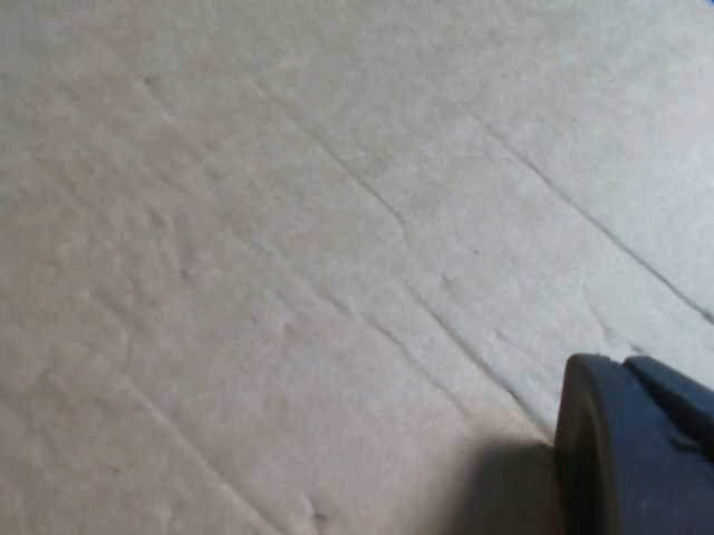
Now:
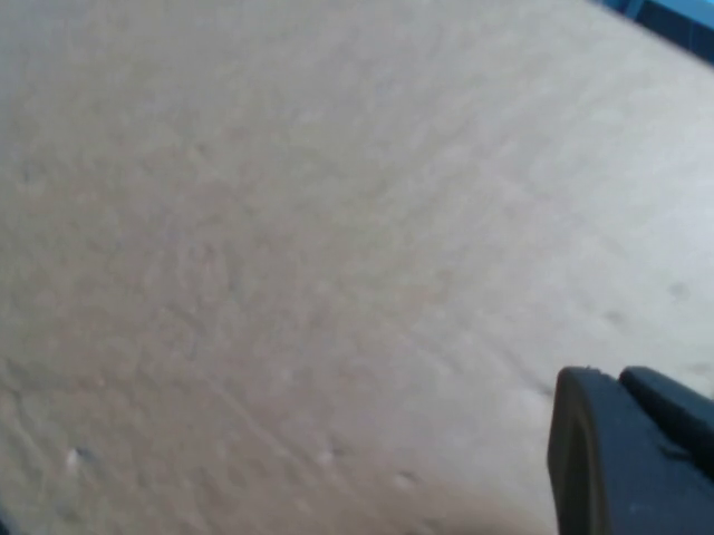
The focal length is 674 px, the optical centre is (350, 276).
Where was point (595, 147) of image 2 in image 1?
[659, 68]
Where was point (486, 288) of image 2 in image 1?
[546, 215]
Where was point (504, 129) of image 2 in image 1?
[557, 31]
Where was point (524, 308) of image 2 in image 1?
[593, 245]
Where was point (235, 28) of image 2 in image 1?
out of view
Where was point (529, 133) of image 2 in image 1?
[585, 39]
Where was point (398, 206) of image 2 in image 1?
[435, 101]
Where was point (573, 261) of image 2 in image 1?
[646, 195]
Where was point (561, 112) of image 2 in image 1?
[620, 22]
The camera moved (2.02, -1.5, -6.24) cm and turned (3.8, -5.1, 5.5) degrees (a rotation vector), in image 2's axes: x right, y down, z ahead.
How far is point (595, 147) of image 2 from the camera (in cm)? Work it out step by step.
In image 1: (659, 68)
Lens distortion: small
Corrected for the turn = (659, 68) rotated by (-3.8, 5.1, -5.5) degrees = (707, 76)
Disparity in x = 707 - 595 = 112 px
Pixels from centre = 707 - 350 = 357 px
Depth = (focal length * move right - pixels from centre * move ahead) / disparity = (674 * 2.02 - 357 * (-6.24)) / 112 = (1361.48 - (-2227.68)) / 112 = 3589.16 / 112 = 32.0 cm
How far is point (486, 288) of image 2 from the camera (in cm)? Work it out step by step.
In image 1: (546, 215)
Lens distortion: small
Corrected for the turn = (546, 215) rotated by (-3.8, 5.1, -5.5) degrees = (607, 237)
Disparity in x = 607 - 486 = 121 px
Pixels from centre = 607 - 350 = 257 px
Depth = (focal length * move right - pixels from centre * move ahead) / disparity = (674 * 2.02 - 257 * (-6.24)) / 121 = (1361.48 - (-1603.68)) / 121 = 2965.16 / 121 = 24.5 cm
